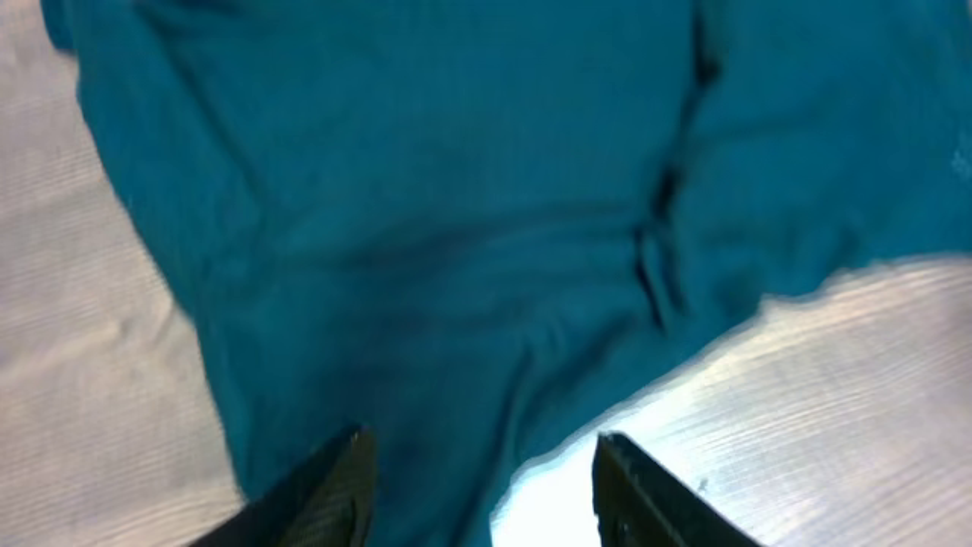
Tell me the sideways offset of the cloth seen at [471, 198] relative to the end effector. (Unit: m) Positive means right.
-0.011
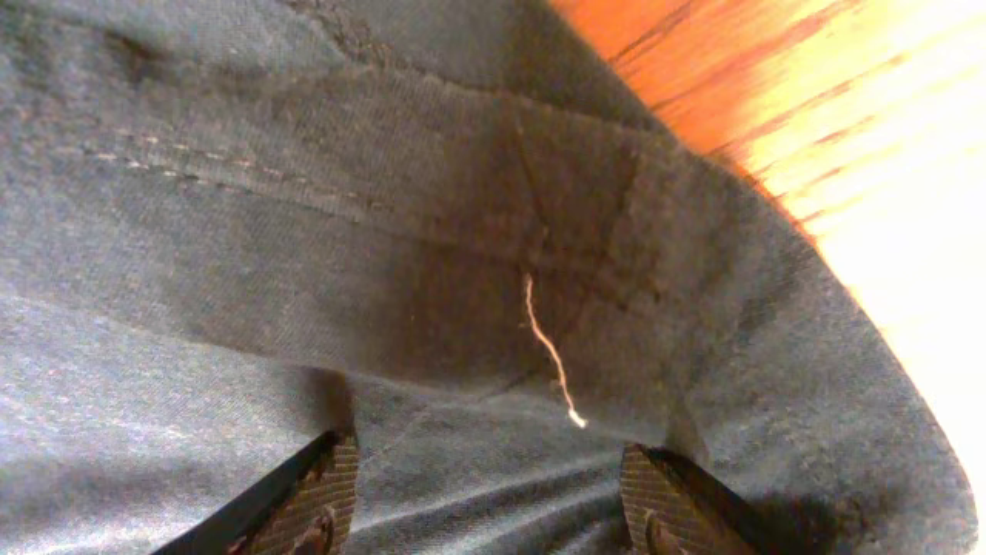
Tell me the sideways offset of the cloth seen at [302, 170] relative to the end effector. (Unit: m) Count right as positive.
-0.026
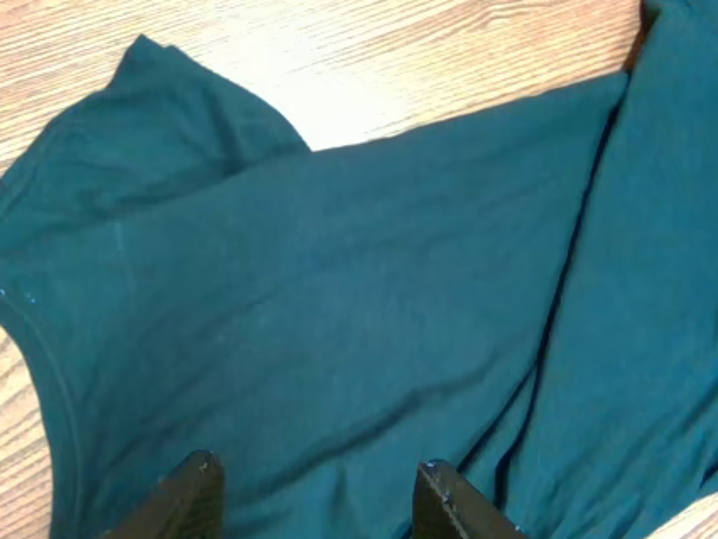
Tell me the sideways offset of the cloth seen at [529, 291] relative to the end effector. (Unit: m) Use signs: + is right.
+0.136
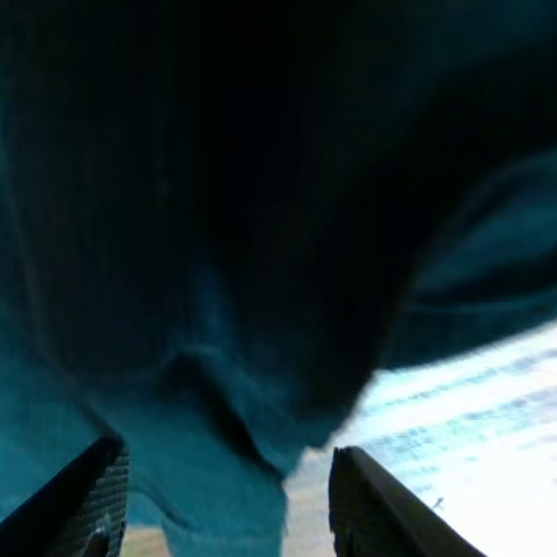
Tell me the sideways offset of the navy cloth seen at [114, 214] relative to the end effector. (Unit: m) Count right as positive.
-0.018
